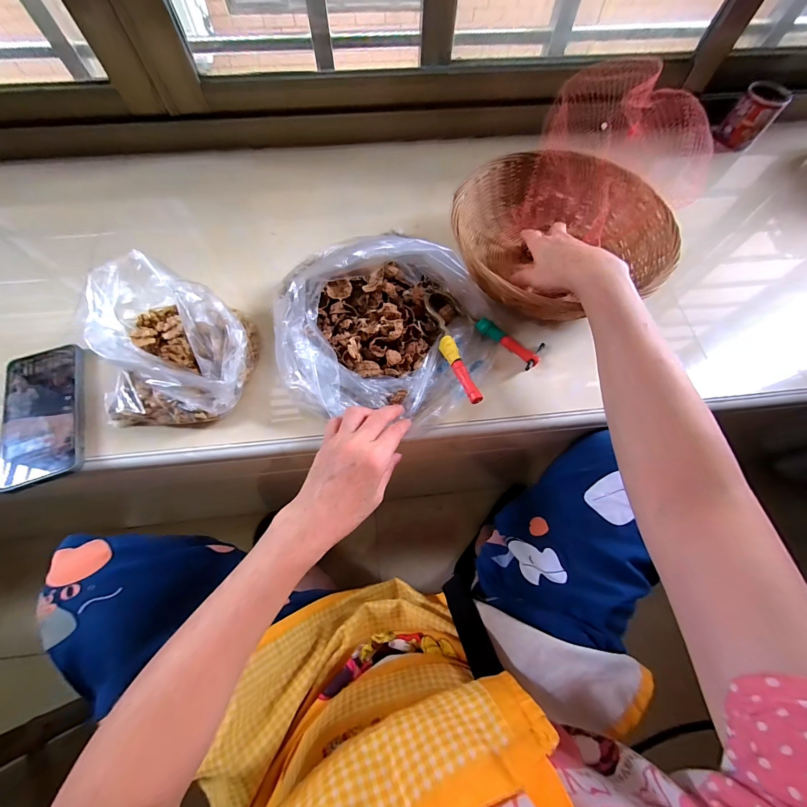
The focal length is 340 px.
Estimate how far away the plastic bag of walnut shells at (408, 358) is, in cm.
36.1
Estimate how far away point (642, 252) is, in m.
0.406
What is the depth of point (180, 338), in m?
0.324
